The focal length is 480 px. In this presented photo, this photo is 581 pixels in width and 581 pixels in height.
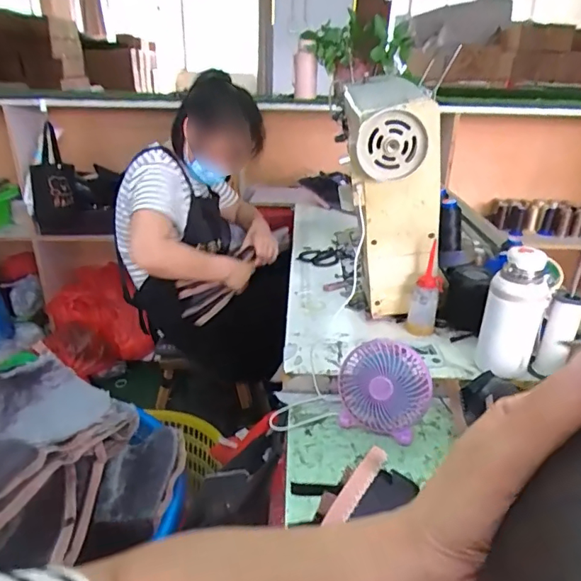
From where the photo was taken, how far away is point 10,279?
70.76 inches

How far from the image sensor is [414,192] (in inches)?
32.51

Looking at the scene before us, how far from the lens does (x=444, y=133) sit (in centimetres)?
181.1

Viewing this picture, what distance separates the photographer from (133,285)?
122.2cm

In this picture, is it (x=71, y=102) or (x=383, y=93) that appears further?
(x=71, y=102)

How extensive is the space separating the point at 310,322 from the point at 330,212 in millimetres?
689

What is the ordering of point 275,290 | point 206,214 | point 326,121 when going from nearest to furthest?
point 206,214, point 275,290, point 326,121

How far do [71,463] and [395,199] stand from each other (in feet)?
2.131

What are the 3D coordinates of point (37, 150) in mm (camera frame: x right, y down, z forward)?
(-754, -418, 1436)

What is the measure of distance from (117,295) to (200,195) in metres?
0.925

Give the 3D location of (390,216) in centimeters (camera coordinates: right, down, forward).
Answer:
(17.8, -13.1, 85.3)

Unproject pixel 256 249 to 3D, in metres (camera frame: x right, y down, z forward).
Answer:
(-0.095, -0.112, 1.325)

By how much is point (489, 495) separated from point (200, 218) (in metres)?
1.091

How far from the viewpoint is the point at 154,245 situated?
3.504 ft

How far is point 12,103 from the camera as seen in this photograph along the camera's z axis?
1.376 m

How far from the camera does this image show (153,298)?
1.248m

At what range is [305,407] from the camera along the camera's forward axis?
0.754m

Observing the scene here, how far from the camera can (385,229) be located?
2.865ft

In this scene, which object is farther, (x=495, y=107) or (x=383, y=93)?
(x=495, y=107)

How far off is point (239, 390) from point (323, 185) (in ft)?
2.403

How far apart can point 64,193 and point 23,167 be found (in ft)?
0.474

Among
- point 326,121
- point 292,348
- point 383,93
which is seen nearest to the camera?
point 292,348

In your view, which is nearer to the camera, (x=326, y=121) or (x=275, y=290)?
(x=275, y=290)
